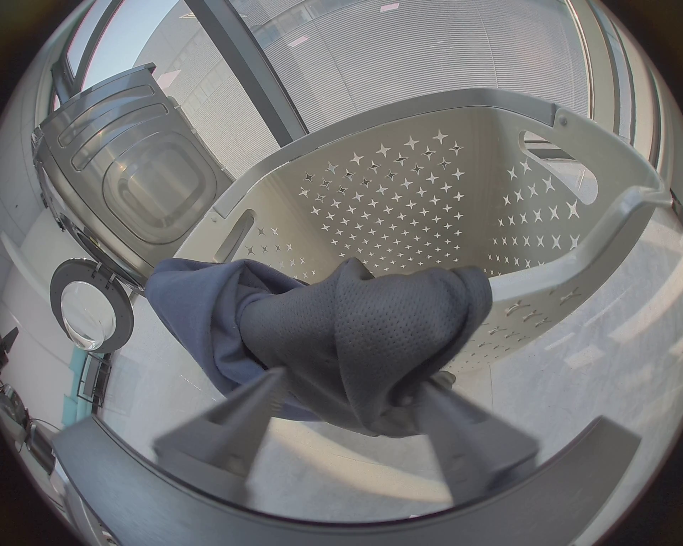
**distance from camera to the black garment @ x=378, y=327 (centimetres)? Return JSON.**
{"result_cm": 6}

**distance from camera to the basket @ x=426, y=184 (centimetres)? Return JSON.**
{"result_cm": 25}

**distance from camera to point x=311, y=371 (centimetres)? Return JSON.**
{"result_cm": 8}

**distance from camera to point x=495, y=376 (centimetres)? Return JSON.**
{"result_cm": 24}

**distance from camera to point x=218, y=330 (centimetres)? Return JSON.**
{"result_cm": 8}

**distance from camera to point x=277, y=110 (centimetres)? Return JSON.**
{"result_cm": 52}

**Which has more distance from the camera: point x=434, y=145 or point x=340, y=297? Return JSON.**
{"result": "point x=434, y=145"}

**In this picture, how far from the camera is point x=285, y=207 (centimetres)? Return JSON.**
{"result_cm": 30}

